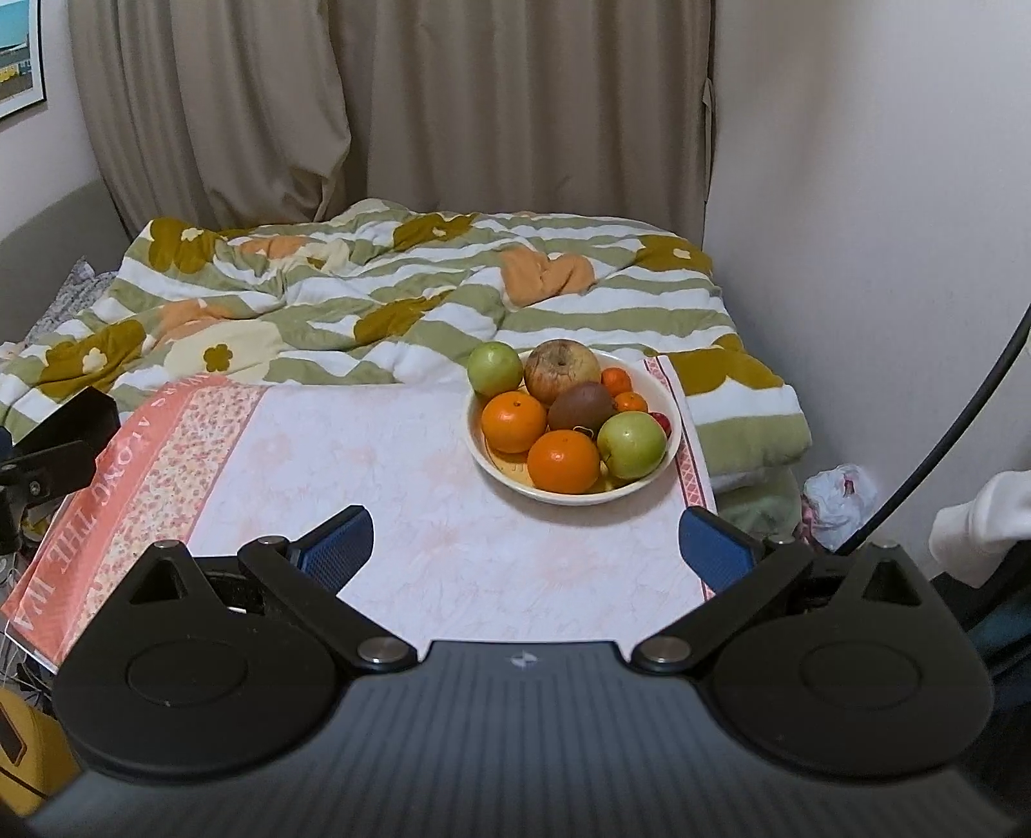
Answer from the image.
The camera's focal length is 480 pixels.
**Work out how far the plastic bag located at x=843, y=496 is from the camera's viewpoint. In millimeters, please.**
692 millimeters

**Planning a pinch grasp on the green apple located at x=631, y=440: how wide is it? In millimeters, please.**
54 millimeters

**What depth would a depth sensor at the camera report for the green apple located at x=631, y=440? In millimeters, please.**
370 millimeters

